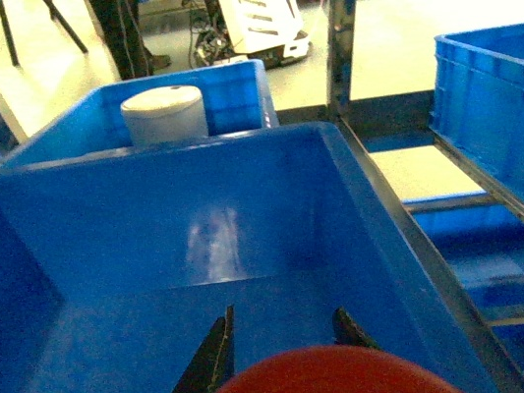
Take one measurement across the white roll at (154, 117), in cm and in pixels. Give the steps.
Real size ~ 14.1 cm
Edges: (125, 122), (205, 109)
Size in pixels = sqrt((205 - 125)**2 + (122 - 109)**2) = 81 px
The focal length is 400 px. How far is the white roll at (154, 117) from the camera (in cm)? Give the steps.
Distance = focal length * real size / size in pixels = 400 * 14.1 / 81 = 69.6 cm
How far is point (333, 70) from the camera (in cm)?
72.2
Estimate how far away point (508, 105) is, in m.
0.535
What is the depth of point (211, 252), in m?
0.428
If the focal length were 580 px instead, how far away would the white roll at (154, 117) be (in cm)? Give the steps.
Distance = focal length * real size / size in pixels = 580 * 14.1 / 81 = 101.0 cm
